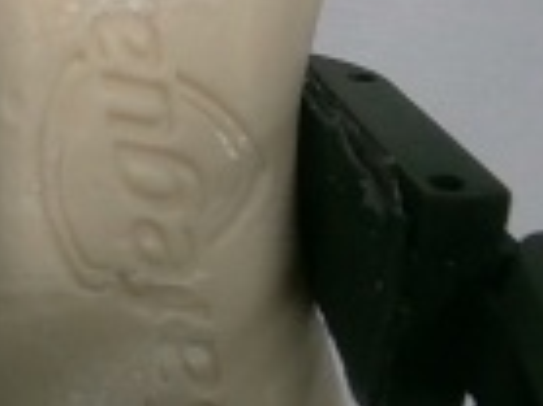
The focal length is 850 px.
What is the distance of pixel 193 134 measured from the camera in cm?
7.5

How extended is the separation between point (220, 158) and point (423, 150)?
0.061ft

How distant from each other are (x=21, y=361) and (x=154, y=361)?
0.039 ft

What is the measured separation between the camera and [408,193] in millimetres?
77

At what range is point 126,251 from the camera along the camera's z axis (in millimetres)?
75

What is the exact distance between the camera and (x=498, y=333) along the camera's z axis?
0.258ft

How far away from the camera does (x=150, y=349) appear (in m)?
0.076

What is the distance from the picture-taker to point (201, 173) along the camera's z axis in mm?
76

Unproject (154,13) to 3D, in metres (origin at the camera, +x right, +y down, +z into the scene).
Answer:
(-0.010, -0.016, 0.072)

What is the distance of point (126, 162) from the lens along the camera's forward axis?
0.074 metres

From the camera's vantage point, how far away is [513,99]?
0.214m

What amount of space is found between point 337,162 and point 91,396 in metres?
0.032

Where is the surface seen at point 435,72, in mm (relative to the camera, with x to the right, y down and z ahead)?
(36, -30, 208)

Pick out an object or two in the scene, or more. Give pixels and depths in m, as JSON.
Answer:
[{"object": "cream soap bar", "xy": [119, 158], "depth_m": 0.074}]
